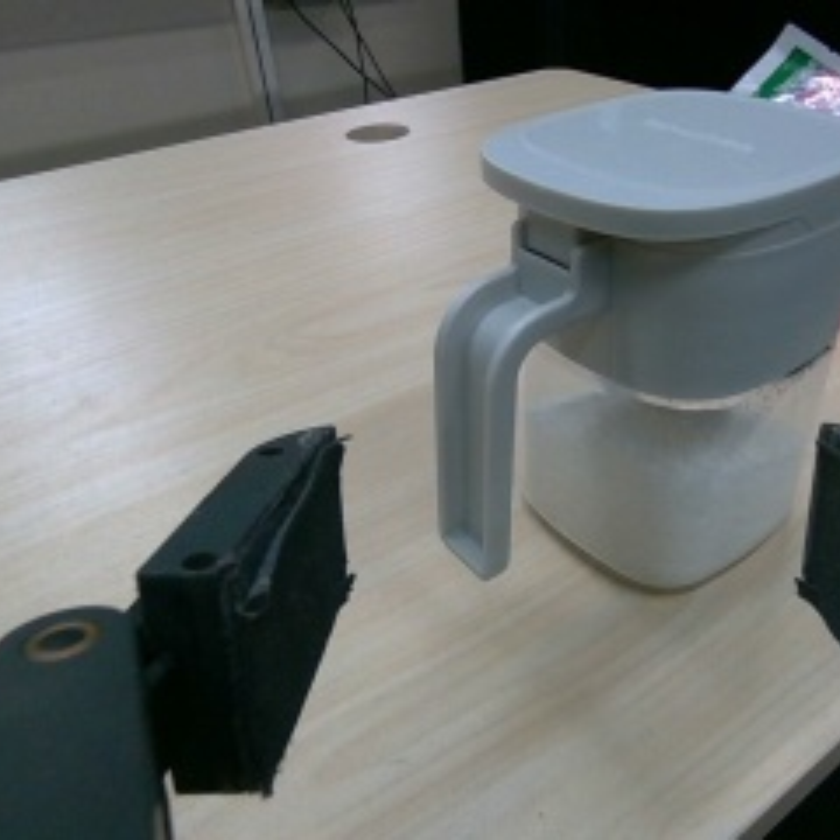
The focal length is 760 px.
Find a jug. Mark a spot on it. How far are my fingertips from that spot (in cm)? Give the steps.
Where the fingertips would meet: at (583, 470), depth ~ 11.4 cm
Jug: at (663, 330), depth ~ 16.1 cm
Forward = object depth - fingertip depth = 16.1 - 11.4 = 4.7 cm
Right of the fingertips ~ 2.1 cm
Down from the fingertips ~ -2.6 cm
Distance = sqrt(forward**2 + right**2 + down**2) = sqrt(4.7**2 + 2.1**2 + (-2.6)**2) = 5.8 cm
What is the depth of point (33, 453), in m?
0.27
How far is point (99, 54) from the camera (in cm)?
138.6
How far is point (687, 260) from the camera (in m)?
0.15
